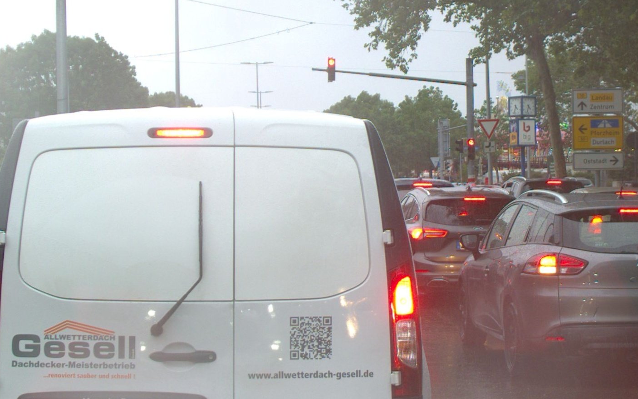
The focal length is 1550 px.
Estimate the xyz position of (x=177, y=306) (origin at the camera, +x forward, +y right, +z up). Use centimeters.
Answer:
(550, -50, -38)

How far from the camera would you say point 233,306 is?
18.0 feet

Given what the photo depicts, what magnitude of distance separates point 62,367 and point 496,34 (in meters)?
49.0

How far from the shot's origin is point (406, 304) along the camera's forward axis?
18.2 feet

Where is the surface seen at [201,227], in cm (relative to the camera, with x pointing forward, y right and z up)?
(550, -42, -10)

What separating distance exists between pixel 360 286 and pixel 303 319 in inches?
9.1

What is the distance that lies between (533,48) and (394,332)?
42.8m

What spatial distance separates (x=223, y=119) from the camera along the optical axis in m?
5.53

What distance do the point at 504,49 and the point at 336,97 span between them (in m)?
48.2

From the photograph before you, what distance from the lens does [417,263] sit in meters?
5.48

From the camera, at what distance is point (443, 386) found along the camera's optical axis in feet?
18.5

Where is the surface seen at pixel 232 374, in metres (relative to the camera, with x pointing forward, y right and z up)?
(5.47, -0.30, -0.61)

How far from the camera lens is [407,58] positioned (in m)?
52.2

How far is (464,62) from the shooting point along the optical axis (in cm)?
4422

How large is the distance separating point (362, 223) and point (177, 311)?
73 cm

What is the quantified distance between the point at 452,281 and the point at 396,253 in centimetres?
22

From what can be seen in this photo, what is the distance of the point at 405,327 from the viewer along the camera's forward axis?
218 inches

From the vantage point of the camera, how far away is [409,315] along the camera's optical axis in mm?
5597

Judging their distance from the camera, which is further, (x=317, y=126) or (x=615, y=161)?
(x=615, y=161)
